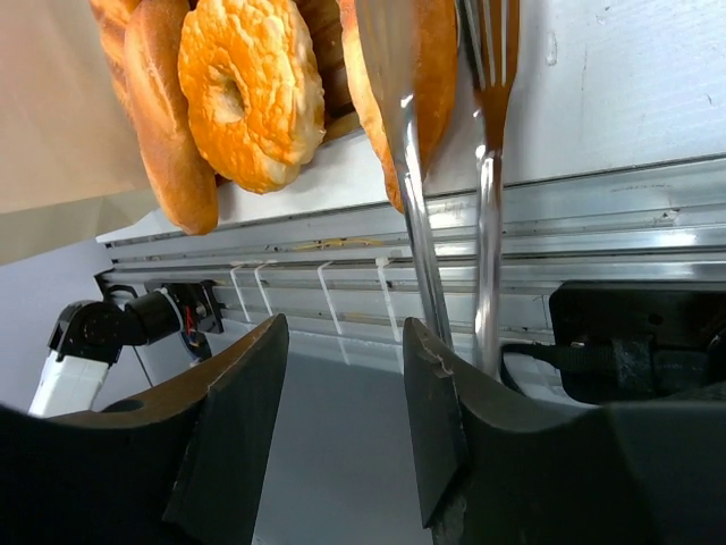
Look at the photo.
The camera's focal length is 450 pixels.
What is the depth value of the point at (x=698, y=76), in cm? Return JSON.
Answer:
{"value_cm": 16.9}
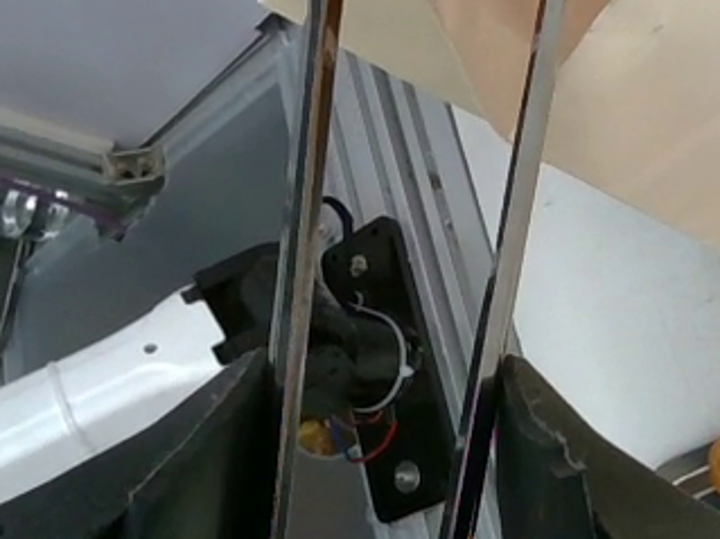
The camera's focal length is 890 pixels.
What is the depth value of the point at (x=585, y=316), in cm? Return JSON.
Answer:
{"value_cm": 50.2}
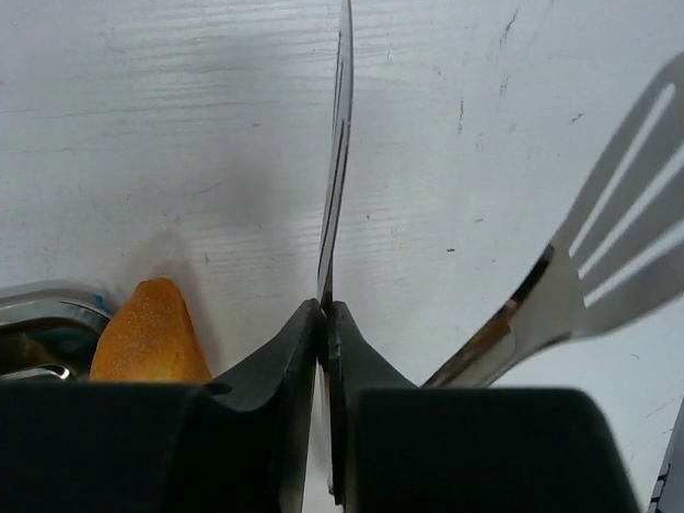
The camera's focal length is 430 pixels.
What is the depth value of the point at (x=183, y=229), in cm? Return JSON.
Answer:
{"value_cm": 20.2}
